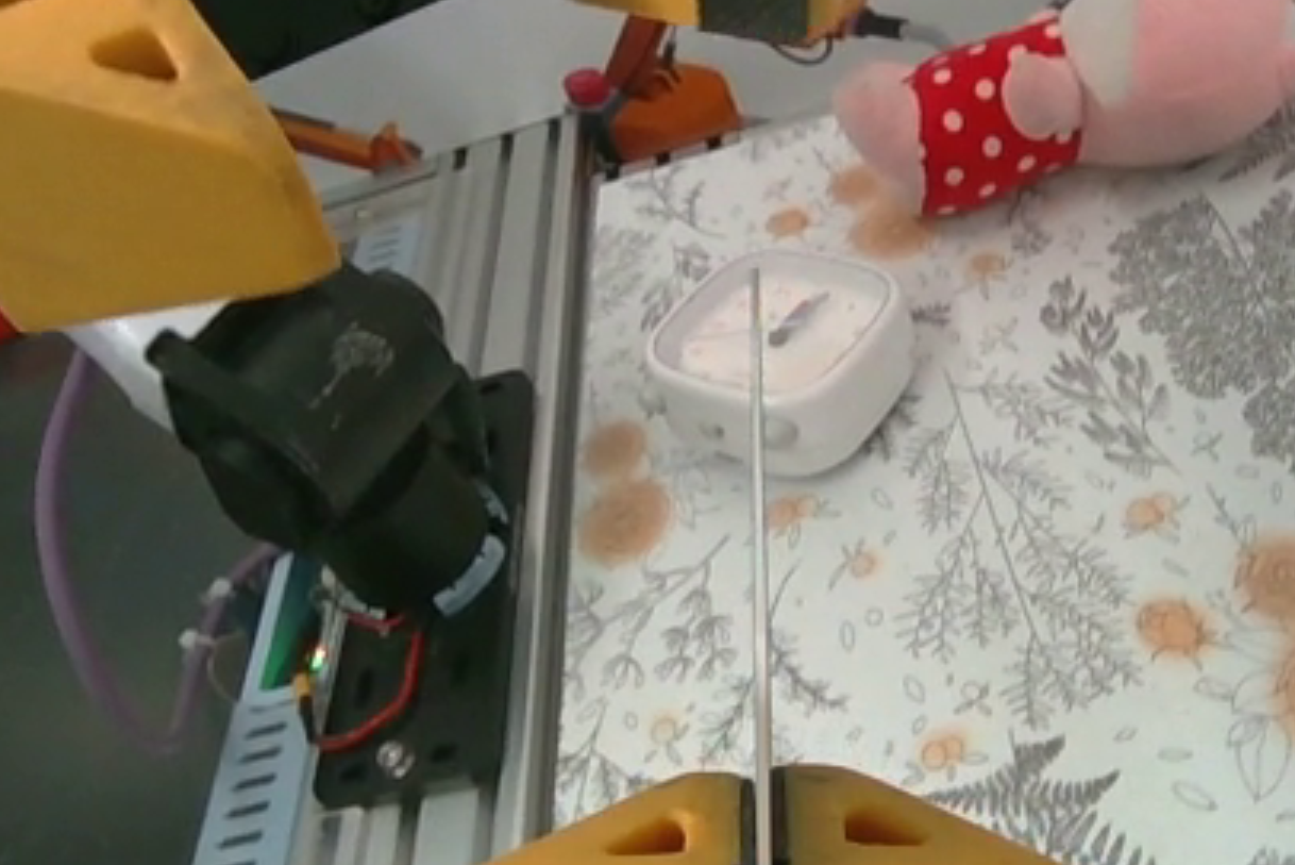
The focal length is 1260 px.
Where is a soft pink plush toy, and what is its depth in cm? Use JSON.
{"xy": [1184, 39], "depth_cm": 47.3}
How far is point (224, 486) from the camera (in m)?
0.402
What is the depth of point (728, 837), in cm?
8.0
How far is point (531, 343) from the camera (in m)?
0.593
